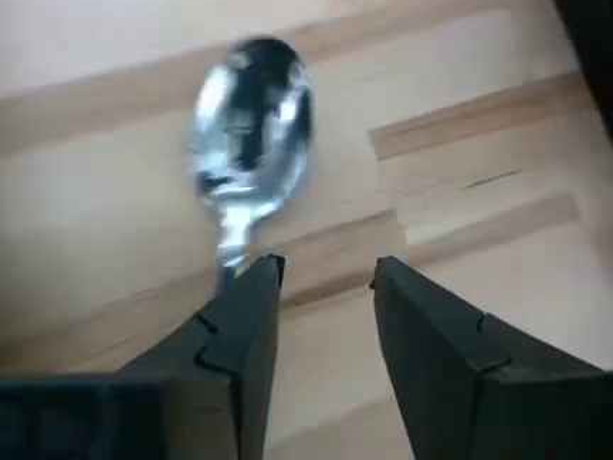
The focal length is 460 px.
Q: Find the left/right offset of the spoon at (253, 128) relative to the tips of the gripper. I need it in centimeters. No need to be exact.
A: 2 cm to the left
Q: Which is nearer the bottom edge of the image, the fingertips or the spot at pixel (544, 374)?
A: the spot at pixel (544, 374)
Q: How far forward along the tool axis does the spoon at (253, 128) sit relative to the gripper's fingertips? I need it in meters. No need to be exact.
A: about 0.05 m
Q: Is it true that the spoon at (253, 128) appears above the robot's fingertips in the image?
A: yes
